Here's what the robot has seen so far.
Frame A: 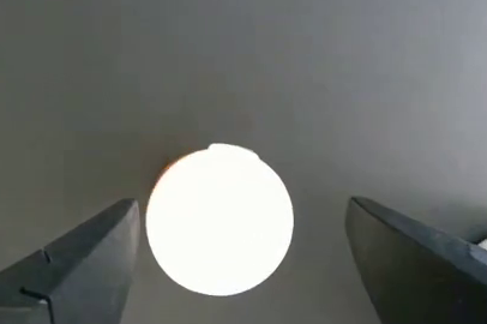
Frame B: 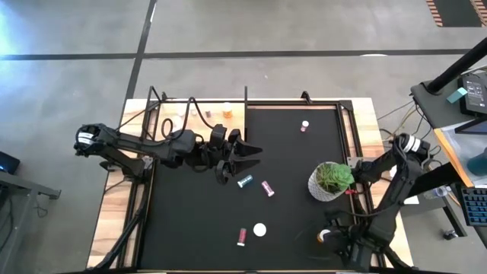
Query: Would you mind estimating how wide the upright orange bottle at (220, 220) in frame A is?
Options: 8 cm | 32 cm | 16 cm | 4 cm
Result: 4 cm
